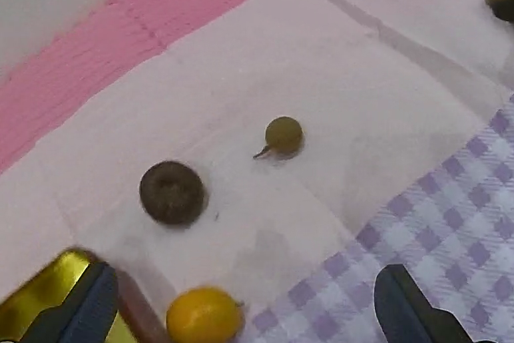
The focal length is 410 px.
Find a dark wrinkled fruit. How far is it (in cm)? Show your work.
Location: (172, 192)
Endpoints: (150, 217), (195, 171)
Size in pixels = sqrt((195 - 150)^2 + (217 - 171)^2) = 64 px
Real size: about 4.1 cm
Depth = focal length * real size / size in pixels = 410 * 4.1 / 64 = 26.3 cm
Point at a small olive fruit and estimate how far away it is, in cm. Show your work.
Location: (283, 137)
Endpoints: (264, 137), (304, 138)
Size in pixels = sqrt((304 - 264)^2 + (138 - 137)^2) = 40 px
Real size: about 2.7 cm
Depth = focal length * real size / size in pixels = 410 * 2.7 / 40 = 27.7 cm
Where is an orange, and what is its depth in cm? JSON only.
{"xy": [205, 318], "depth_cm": 20.2}
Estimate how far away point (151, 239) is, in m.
0.27
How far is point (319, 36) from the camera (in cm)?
32.8
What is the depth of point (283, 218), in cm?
25.1
